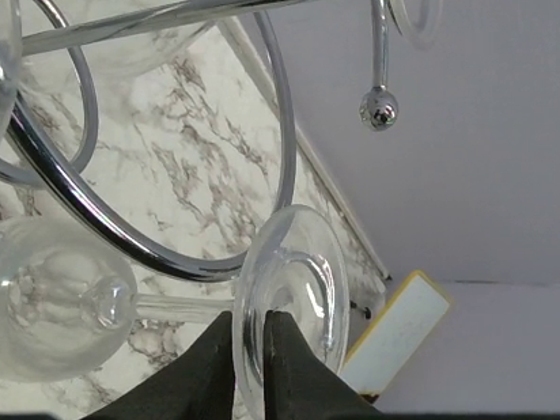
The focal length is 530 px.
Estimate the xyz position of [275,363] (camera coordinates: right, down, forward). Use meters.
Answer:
(-0.001, 0.030, 0.101)

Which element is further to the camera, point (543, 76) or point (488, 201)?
point (488, 201)

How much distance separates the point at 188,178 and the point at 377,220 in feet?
1.598

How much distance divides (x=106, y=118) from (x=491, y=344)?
834 millimetres

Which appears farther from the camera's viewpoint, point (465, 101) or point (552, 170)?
point (552, 170)

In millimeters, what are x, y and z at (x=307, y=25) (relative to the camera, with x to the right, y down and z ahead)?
(30, -197, 588)

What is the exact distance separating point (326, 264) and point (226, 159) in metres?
0.408

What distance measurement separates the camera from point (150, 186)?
1.495ft

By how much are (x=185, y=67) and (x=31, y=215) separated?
22.0 centimetres

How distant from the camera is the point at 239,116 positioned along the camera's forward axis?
0.587 m

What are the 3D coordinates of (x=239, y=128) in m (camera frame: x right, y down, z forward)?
(-0.043, -0.087, 0.586)

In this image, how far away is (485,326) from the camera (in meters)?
0.995

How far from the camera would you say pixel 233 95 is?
57.7cm

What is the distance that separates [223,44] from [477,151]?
0.359m

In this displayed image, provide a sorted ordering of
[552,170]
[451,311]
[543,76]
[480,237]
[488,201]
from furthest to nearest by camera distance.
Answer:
[451,311] → [480,237] → [488,201] → [552,170] → [543,76]

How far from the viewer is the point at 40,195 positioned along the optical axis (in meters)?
0.358

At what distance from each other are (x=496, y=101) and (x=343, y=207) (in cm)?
30.5

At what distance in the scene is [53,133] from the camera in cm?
37.1

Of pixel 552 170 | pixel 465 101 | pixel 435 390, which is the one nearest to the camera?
pixel 465 101

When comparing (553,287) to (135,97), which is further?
(553,287)

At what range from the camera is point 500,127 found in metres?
0.654

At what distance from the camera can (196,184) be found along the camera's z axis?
51.4cm

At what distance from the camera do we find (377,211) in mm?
889
